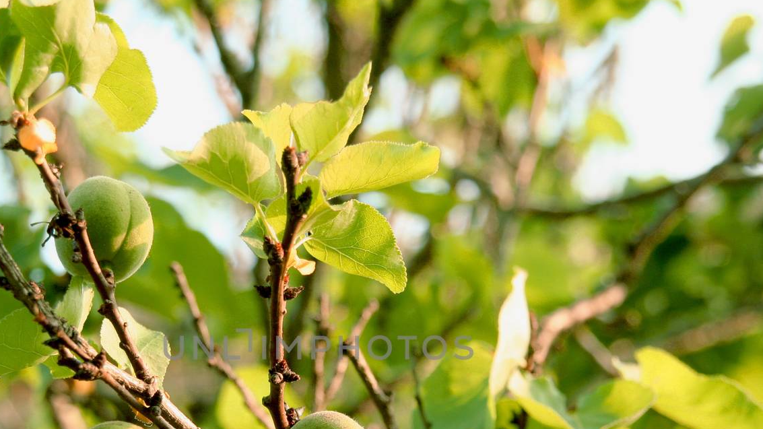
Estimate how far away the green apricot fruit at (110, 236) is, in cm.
76.4
